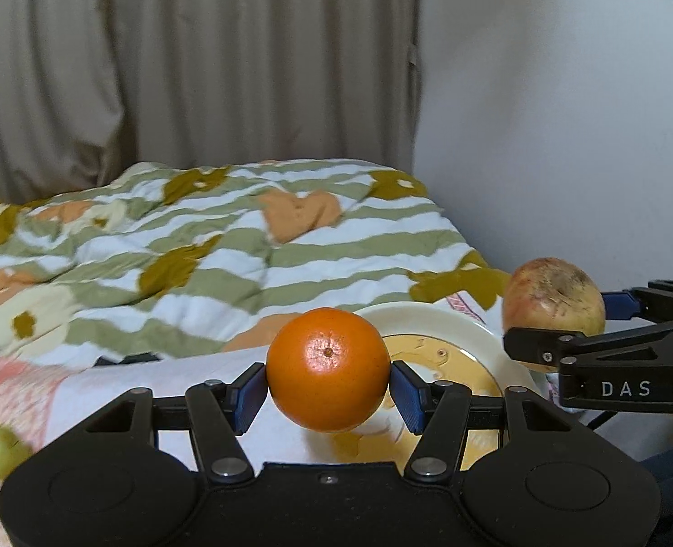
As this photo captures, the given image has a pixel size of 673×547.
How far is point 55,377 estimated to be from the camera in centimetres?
25.8

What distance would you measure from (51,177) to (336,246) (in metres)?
1.14

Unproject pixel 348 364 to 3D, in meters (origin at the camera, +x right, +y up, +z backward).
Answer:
(0.005, -0.034, -0.125)

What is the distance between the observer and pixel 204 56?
969mm

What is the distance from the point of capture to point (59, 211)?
761mm

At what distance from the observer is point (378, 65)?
3.719 ft

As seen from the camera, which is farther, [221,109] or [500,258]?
[221,109]

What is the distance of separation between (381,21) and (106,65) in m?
0.98

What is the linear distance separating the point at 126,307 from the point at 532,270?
676 millimetres

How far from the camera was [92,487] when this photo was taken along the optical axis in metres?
0.04

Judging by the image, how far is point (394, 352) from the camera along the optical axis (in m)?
0.30

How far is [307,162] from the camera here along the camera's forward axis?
116.6 cm

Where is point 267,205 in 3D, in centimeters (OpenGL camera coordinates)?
(-16.7, 16.7, -80.4)

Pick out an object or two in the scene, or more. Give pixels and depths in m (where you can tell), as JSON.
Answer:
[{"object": "glossy orange", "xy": [328, 369], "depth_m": 0.124}, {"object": "cream plate", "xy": [439, 321], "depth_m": 0.313}, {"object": "blurred green fruit", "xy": [3, 450]}]

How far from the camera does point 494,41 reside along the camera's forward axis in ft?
2.25

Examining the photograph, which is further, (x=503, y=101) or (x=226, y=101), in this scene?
(x=226, y=101)

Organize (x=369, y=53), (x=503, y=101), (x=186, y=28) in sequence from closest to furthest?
(x=503, y=101) < (x=186, y=28) < (x=369, y=53)

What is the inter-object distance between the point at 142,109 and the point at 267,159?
21.33 inches
